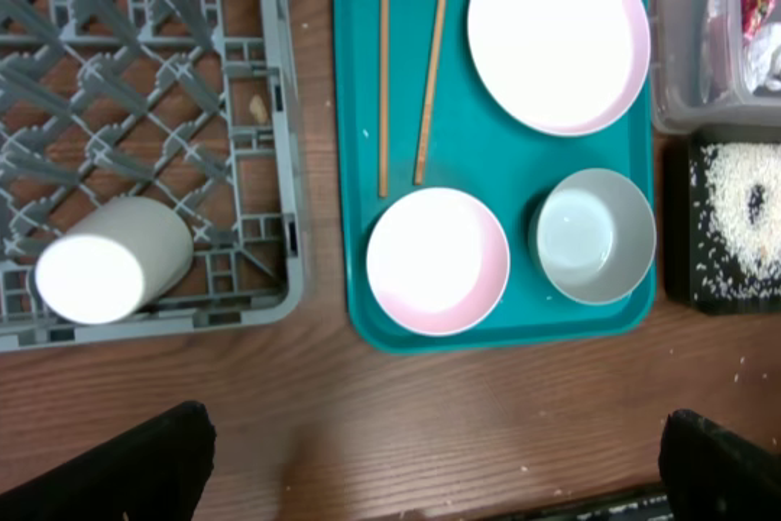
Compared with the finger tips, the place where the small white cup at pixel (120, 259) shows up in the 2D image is higher.
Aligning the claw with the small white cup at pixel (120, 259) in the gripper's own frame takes 7.3 in to the left and 1.8 in down.
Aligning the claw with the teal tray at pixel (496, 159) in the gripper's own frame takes 2.1 in to the right and 1.4 in down.
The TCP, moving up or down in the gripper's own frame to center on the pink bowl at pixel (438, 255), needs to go 4.1 in down.
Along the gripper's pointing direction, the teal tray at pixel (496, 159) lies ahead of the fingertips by 14.5 in.
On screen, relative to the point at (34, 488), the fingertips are higher.
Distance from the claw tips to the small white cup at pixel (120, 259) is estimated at 10.1 in.
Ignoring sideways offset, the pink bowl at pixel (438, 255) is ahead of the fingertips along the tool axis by 11.9 in.
